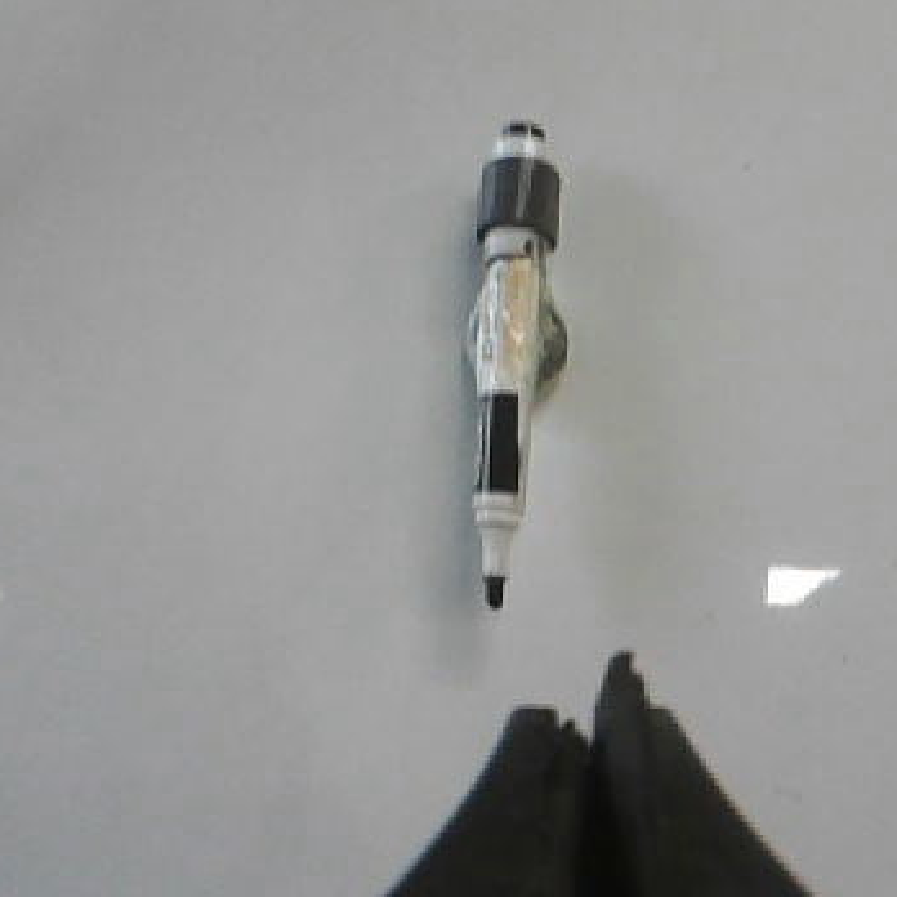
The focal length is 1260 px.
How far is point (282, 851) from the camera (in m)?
0.362
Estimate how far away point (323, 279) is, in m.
0.390
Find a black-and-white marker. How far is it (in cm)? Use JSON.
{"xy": [506, 364], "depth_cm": 35.3}
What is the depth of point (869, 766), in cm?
35.7
